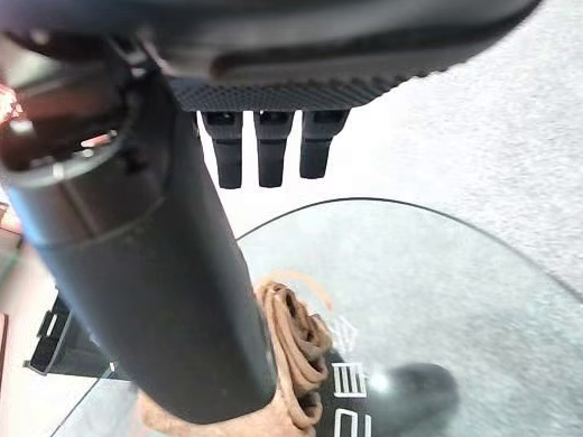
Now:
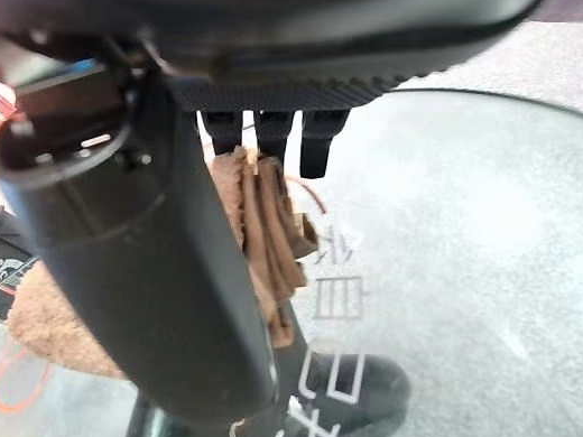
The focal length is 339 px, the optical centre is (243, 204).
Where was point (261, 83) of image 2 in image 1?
on the gripper
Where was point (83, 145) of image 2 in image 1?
on the gripper
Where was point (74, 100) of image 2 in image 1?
on the gripper
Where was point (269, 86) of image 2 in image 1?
on the gripper
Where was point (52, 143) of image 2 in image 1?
on the gripper
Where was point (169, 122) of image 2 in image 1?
on the gripper
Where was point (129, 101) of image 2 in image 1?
on the gripper
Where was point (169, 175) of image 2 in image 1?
on the gripper
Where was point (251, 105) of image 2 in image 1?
on the gripper
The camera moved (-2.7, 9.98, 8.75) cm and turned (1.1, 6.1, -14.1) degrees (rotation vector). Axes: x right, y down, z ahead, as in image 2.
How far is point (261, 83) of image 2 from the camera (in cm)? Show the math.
In image 1: it moves with the camera, so can't triangulate
Estimated depth ≈ 6.0 cm
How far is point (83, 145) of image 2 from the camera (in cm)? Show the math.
In image 1: it moves with the camera, so can't triangulate
Estimated depth ≈ 5.8 cm
